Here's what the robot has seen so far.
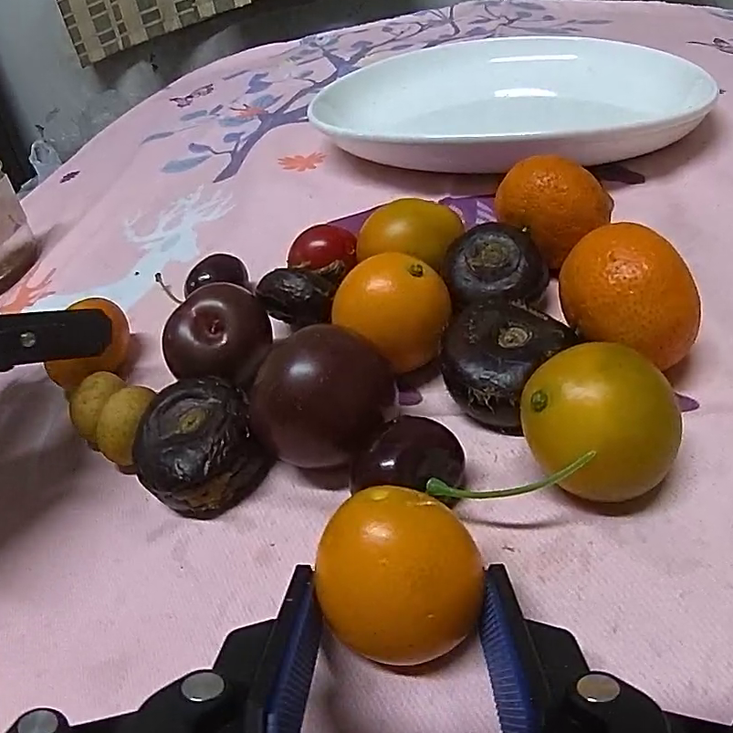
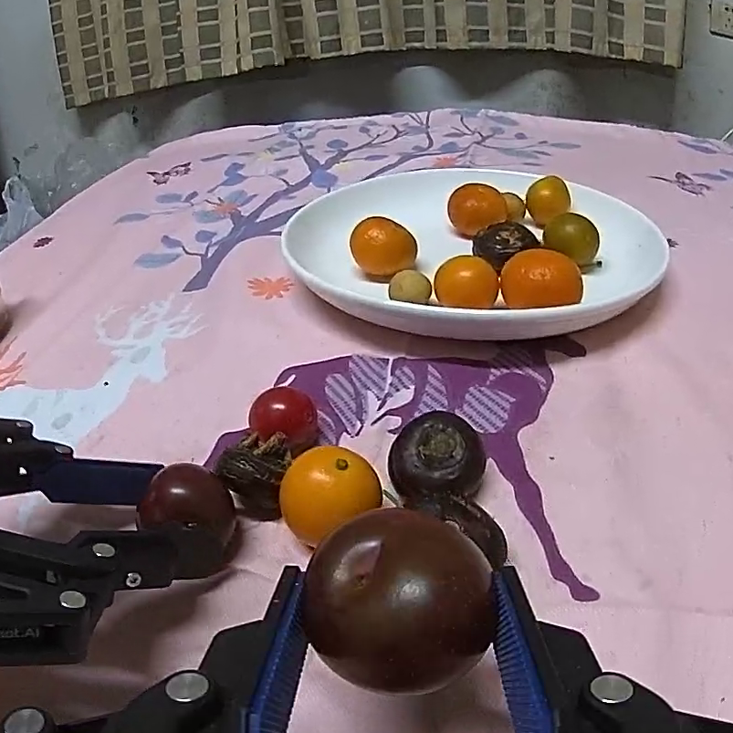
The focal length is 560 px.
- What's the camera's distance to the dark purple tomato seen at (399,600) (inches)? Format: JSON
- {"answer_in": 4.0}
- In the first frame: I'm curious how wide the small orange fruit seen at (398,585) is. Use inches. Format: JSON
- {"answer_in": 1.3}
